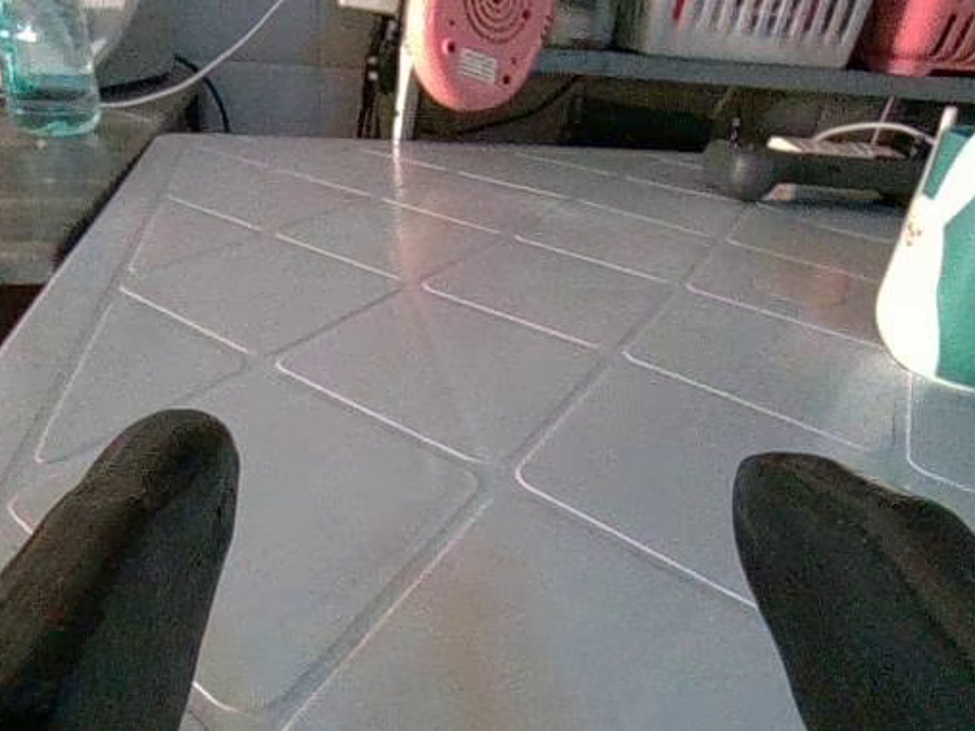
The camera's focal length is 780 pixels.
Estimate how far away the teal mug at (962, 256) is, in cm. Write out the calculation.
True size ≈ 10.2 cm
Opposite edges: (962, 127), (962, 385)
Apparent size = 385 − 127 = 258 px
Distance from the camera = focal length × true size / apparent size = 780 × 10.2 / 258 = 30.8 cm
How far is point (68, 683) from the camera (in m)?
0.058
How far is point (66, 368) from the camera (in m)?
0.272
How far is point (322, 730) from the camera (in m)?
0.150
